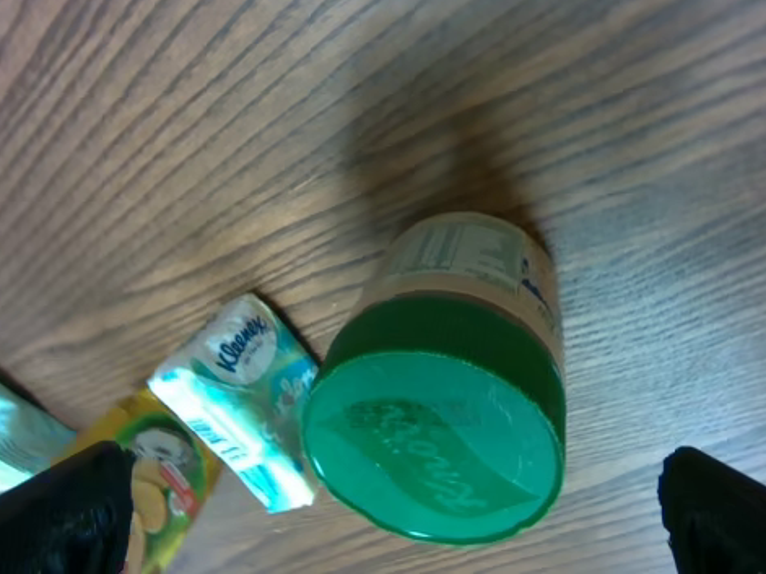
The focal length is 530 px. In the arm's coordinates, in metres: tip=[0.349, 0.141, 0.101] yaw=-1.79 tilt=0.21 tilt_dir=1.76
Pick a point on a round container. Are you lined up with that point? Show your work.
Round container: at (435, 417)
Spot straight below the gripper: (432, 381)
Offset right in the picture ≈ 0.000 m
Offset up in the picture ≈ -0.011 m
Picture right, in the arm's axes = (cos(yaw), sin(yaw)) = (cos(-1.79), sin(-1.79)) = (-0.217, -0.976)
Picture up, in the arm's axes = (-sin(yaw), cos(yaw)) = (0.976, -0.217)
Move = offset right * picture right + offset up * picture up = 0.000 * (-0.217, -0.976) + (-0.011) * (0.976, -0.217) = (-0.011, 0.002) m
Goal = tip + move = (0.349, 0.141) + (-0.011, 0.002) = (0.338, 0.143) m
Length of the move = sqrt((-0.011)^2 + 0.002^2) = 0.011 m
Lined up (within 0.02 m)? 0.011 < 0.02, so yes
